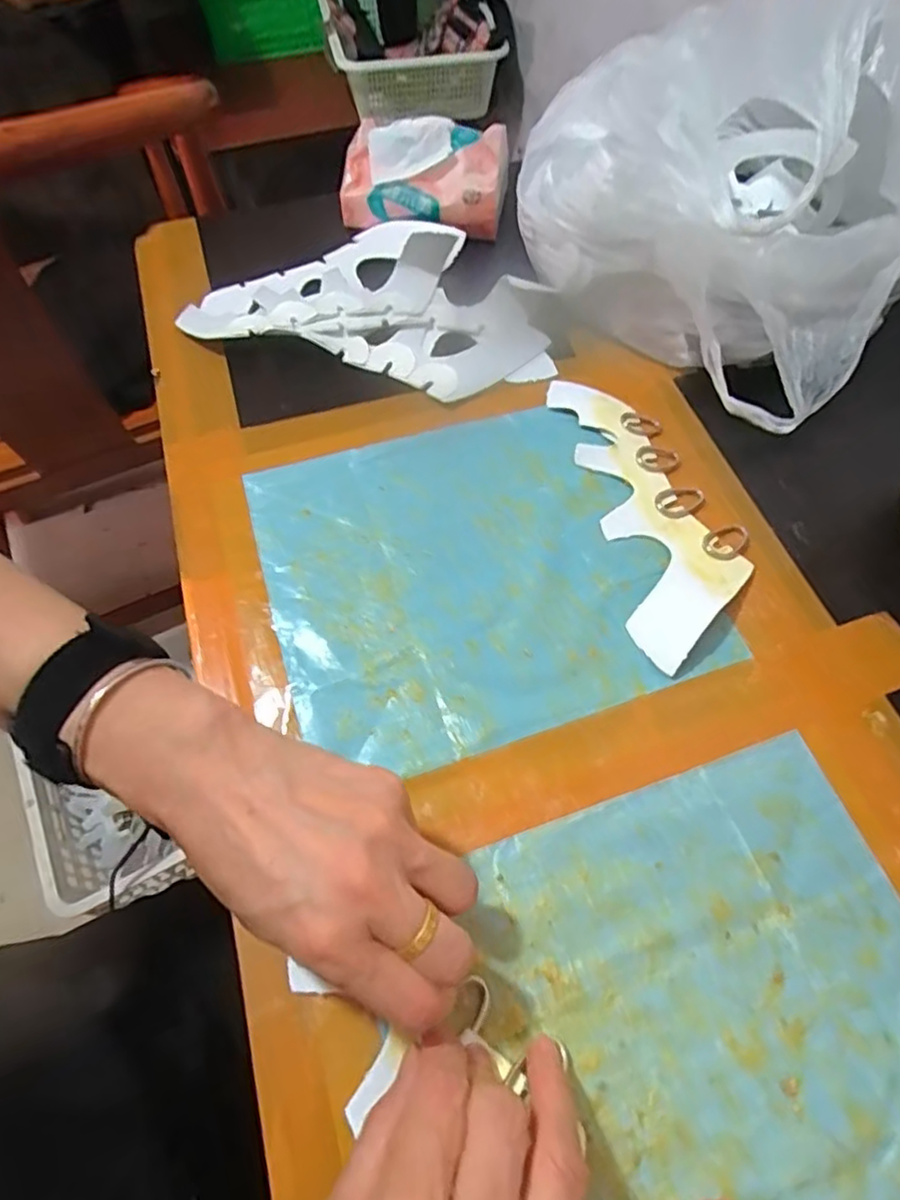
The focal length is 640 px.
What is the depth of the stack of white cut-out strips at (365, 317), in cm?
50.3
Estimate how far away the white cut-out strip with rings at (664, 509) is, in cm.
40.3
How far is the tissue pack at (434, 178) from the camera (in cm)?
55.1
